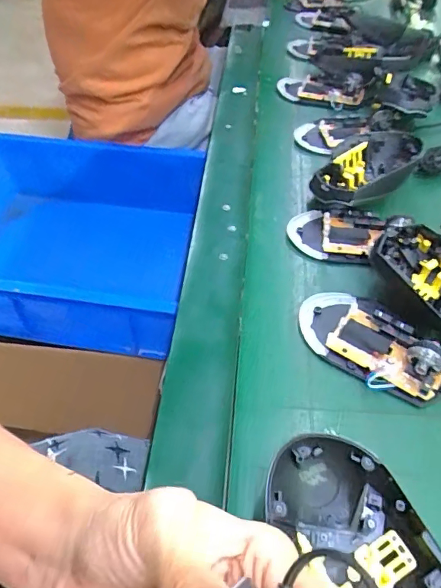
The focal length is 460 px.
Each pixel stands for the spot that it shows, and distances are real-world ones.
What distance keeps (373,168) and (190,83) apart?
55.5 cm

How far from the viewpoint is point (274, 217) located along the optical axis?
43.2 cm

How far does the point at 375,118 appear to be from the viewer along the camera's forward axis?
503mm

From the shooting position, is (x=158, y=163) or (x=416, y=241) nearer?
(x=416, y=241)

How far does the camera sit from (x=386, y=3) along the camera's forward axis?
0.83 metres

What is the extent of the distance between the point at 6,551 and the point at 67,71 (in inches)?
33.34

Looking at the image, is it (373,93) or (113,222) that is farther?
(113,222)

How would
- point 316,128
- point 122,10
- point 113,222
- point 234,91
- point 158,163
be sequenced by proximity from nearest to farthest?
point 316,128 → point 234,91 → point 122,10 → point 158,163 → point 113,222

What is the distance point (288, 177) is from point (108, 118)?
52.7cm

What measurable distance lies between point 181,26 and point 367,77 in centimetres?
39.3

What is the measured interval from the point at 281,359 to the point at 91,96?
72.0 cm

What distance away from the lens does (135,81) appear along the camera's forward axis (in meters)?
0.81

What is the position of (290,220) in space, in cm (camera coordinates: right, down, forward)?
(6.6, -6.8, 43.0)

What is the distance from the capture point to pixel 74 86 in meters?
0.85

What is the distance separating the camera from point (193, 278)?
395 millimetres

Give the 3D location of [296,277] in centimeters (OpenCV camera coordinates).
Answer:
(6.4, -1.4, 39.0)

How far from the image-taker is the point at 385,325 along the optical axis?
34.1cm

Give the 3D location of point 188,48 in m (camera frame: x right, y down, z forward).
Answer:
(-0.059, -0.446, 0.835)

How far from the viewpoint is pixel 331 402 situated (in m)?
0.32

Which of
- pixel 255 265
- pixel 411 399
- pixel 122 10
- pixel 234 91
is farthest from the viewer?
pixel 122 10

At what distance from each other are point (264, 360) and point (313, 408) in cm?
5.0

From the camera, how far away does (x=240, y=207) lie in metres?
0.45
